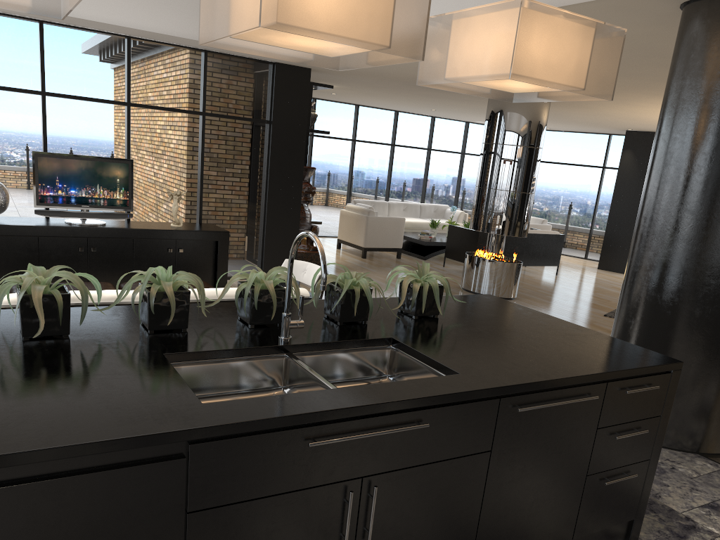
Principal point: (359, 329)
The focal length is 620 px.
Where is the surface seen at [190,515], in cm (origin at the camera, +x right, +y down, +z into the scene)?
(-43, 47, 157)

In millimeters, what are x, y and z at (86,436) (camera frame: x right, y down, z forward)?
(-622, 243, 1411)

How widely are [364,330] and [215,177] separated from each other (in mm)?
5876

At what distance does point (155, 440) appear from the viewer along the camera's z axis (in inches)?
57.6

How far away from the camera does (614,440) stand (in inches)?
96.3

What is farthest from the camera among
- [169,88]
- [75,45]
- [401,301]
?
[169,88]

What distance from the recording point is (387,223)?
11002 millimetres

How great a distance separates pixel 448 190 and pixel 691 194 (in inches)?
448

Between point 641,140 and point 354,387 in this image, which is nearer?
point 354,387

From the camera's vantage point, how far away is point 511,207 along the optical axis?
8.39 metres

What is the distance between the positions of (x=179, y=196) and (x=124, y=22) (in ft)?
5.95

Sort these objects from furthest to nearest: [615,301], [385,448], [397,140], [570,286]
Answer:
[397,140] → [570,286] → [615,301] → [385,448]

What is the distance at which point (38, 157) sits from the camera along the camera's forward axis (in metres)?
6.30

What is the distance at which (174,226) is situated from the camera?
711 cm

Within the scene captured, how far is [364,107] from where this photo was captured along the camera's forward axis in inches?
507

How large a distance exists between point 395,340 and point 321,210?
1095 cm

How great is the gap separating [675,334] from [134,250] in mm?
5451

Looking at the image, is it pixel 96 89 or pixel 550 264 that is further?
pixel 550 264

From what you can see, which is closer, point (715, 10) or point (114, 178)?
point (715, 10)

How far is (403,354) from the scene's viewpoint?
2385mm

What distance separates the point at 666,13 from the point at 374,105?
9433 mm

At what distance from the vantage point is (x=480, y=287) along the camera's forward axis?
8816 mm

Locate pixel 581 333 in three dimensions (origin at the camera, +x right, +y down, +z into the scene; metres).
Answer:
(1.01, 0.02, 2.83)
